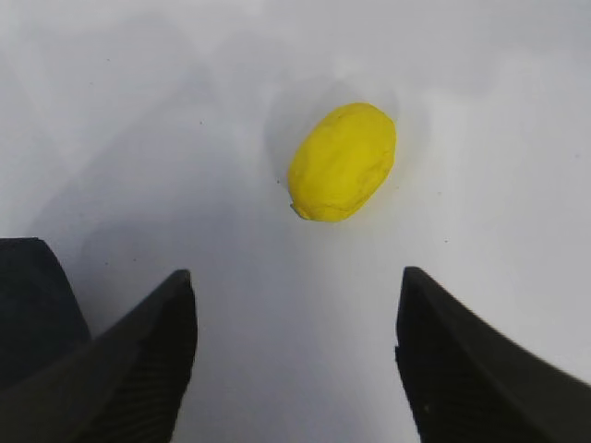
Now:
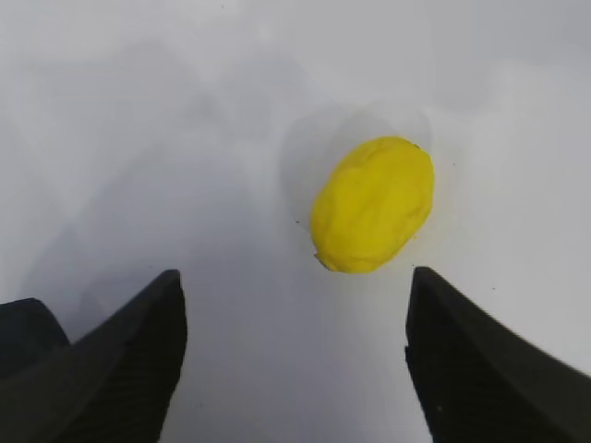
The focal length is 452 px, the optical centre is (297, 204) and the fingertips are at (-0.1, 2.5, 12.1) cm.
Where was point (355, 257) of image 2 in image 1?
[323, 203]
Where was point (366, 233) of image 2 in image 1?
[335, 181]
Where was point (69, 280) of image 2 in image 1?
[72, 227]
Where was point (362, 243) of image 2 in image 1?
[330, 191]
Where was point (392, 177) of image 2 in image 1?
[359, 135]
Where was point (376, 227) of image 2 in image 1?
[343, 176]
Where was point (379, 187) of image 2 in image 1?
[347, 143]
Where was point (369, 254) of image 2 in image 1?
[336, 201]
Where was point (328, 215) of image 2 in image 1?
[302, 167]
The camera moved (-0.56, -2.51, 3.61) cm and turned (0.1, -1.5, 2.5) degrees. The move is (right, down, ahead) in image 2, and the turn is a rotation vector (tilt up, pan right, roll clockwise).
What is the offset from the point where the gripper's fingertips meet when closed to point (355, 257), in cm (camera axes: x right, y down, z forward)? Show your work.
In image 1: (323, 203)
Lens distortion: small
Corrected for the turn = (323, 203) rotated by (-0.1, 1.5, -2.5) degrees = (335, 202)
Parallax in y = 202 - 257 = -55 px
Pixels from centre = 202 - 204 = -2 px
Depth = (focal length × move down - pixels from centre × move ahead) / parallax = (452 × (-2.51) - (-2) × 3.61) / (-55) = (-1134.52 - (-7.22)) / (-55) = -1127.3 / (-55) = 20.5 cm
Right of the camera = (x - centre x) × depth / focal length = (355 - 297) × 20.5 / 452 = 2.6 cm
Down from the camera = (y - centre y) × depth / focal length = (257 - 204) × 20.5 / 452 = 2.4 cm
Offset = (right, down, depth) - fingertips = (2.6, 2.4, 20.5) - (-0.1, 2.5, 12.1) = (2.7, -0.1, 8.4) cm
If I closed now, would that point be between the fingertips? no
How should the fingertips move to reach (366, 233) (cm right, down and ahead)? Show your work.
In image 1: (335, 181)
Lens distortion: small
Corrected for the turn = (335, 181) rotated by (-0.1, 1.5, -2.5) degrees = (346, 180)
Parallax in y = 180 - 233 = -53 px
Pixels from centre = 180 - 204 = -24 px
Depth = (focal length × move down - pixels from centre × move ahead) / parallax = (452 × (-2.51) - (-24) × 3.61) / (-53) = (-1134.52 - (-86.64)) / (-53) = -1047.88 / (-53) = 19.8 cm
Right of the camera = (x - centre x) × depth / focal length = (366 - 297) × 19.8 / 452 = 3.0 cm
Down from the camera = (y - centre y) × depth / focal length = (233 - 204) × 19.8 / 452 = 1.3 cm
Offset = (right, down, depth) - fingertips = (3.0, 1.3, 19.8) - (-0.1, 2.5, 12.1) = (3.1, -1.2, 7.7) cm
If I closed now, would that point be between the fingertips? no
